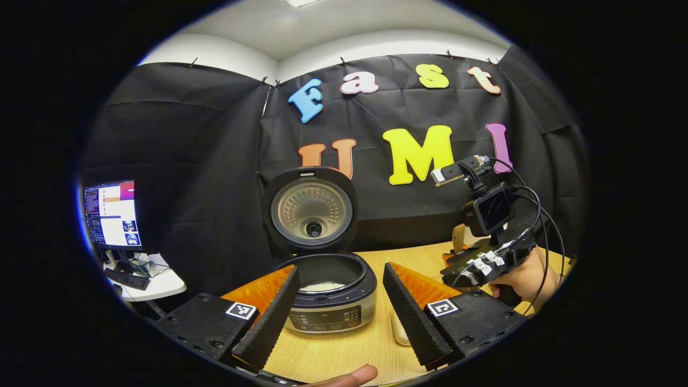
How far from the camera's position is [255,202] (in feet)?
2.888

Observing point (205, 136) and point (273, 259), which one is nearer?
point (205, 136)

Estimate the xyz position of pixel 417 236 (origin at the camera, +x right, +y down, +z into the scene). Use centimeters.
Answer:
(34.2, 21.2, 70.9)

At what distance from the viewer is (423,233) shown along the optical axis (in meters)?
0.699

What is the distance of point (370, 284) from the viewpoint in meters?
0.241

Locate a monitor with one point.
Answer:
(110, 215)

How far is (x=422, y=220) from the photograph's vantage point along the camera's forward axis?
27.02 inches

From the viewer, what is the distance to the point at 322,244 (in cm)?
39.6

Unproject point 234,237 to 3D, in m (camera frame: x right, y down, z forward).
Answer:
(-0.574, 0.253, 0.751)

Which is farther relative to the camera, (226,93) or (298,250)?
(226,93)

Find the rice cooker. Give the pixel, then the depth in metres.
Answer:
[328,298], 0.202 metres

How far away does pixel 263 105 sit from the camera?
36.55 inches

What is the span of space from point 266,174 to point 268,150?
0.544 feet

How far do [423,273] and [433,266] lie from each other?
0.065 m

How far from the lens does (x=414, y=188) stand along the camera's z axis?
0.689 m

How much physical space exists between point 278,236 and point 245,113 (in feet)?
3.097

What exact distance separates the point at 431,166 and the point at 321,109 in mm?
665

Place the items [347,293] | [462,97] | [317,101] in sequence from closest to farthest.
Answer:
[347,293] → [462,97] → [317,101]

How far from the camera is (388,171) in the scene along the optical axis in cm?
72.3
